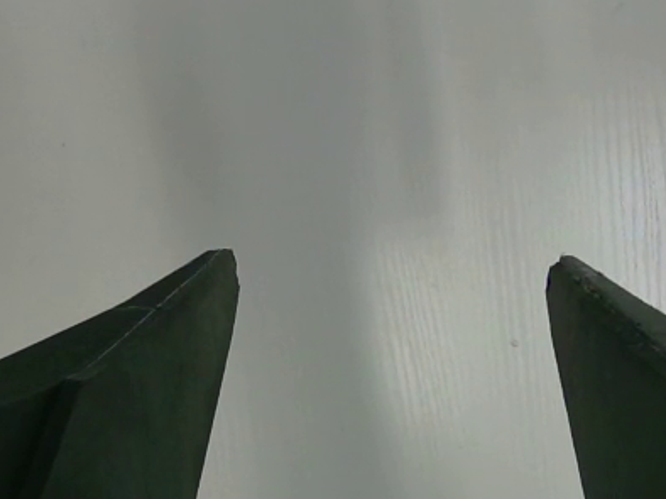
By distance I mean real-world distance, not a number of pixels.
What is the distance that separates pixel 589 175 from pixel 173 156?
0.209m

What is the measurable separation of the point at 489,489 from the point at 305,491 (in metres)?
0.097

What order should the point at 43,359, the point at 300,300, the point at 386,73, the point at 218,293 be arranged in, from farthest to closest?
the point at 300,300 > the point at 386,73 > the point at 218,293 > the point at 43,359

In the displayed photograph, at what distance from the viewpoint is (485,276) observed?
1.099 feet

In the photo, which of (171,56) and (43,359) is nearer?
(43,359)

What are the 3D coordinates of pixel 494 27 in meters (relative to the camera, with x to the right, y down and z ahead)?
(0.080, -0.109, 0.313)

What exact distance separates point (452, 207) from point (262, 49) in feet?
0.399

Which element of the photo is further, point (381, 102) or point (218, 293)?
point (381, 102)

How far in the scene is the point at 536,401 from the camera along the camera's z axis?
34.6cm

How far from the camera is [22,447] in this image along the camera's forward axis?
7.1cm

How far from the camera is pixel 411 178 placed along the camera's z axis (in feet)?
1.074

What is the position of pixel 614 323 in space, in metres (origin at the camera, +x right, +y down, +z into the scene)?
(0.044, 0.012, 0.102)

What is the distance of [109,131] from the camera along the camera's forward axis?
0.328 metres

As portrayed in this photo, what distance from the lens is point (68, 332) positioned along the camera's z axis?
10.4 centimetres

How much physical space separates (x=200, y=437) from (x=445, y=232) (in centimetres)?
21.9

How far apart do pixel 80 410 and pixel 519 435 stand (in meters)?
0.306

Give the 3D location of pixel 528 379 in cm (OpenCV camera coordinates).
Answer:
(10.2, 6.7, 34.4)

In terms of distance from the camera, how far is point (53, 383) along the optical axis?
82 mm

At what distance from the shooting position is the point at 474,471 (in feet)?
1.160

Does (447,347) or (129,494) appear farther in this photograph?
(447,347)

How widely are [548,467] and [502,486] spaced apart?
0.026 metres

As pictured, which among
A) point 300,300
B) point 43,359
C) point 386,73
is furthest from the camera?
point 300,300

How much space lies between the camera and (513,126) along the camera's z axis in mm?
321
